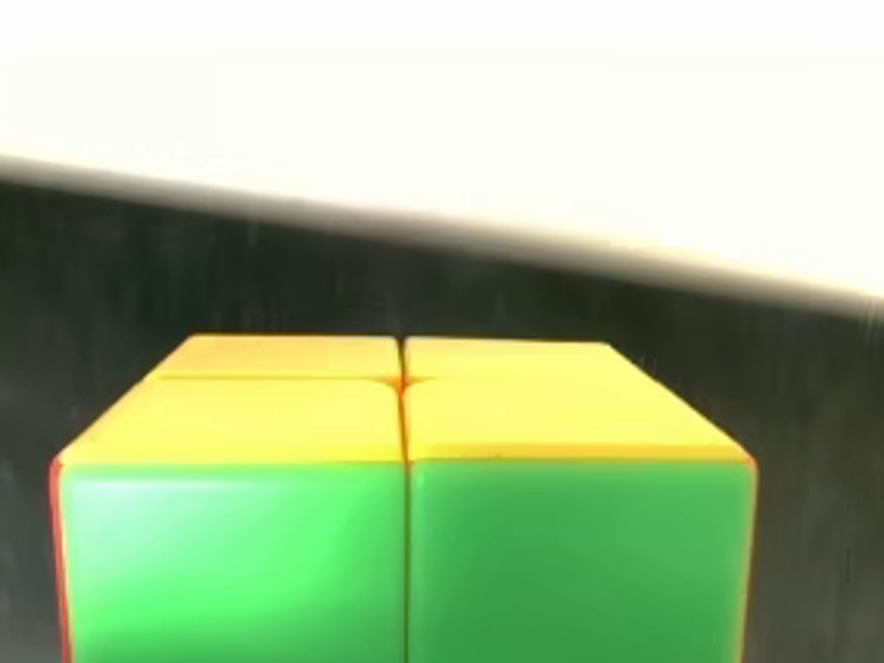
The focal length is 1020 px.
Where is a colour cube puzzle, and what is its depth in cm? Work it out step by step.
Position in the image: (406, 536)
Opposite edges: (66, 652), (739, 652)
Apparent span = 739 - 66 = 673 px
Actual span: about 5.0 cm
Depth = focal length * actual span / apparent span = 1020 * 5.0 / 673 = 7.6 cm
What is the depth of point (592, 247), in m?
0.199
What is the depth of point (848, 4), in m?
0.218
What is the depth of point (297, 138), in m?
0.183
